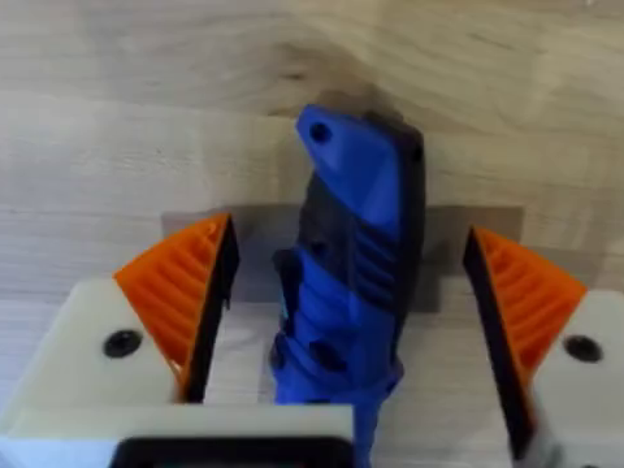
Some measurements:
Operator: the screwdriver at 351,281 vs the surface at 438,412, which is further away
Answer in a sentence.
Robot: The more distant is the surface at 438,412.
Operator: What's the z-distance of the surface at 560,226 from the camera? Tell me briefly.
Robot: Estimated at 20.3 cm.
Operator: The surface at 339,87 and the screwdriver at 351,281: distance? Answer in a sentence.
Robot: They're about 7.6 cm apart.
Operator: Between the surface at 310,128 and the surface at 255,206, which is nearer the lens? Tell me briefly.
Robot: The surface at 310,128, I think.
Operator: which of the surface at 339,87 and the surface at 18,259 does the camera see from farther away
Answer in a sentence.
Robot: The surface at 18,259 is the farther one.
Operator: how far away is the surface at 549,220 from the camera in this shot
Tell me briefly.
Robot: Somewhere near 20.2 cm.
